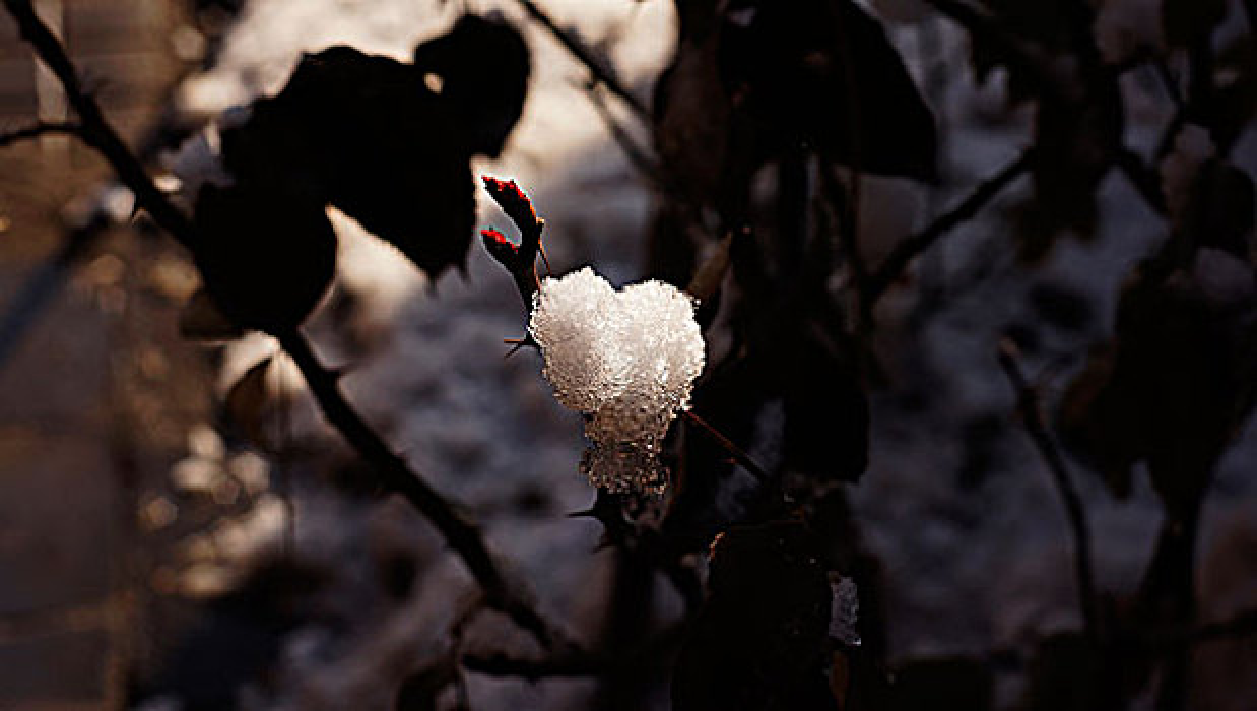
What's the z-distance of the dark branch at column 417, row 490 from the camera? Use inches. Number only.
15.9
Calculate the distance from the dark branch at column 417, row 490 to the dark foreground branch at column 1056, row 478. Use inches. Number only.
7.6
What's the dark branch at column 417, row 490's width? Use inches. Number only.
0.2
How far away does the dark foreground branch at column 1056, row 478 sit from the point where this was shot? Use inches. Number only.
20.1
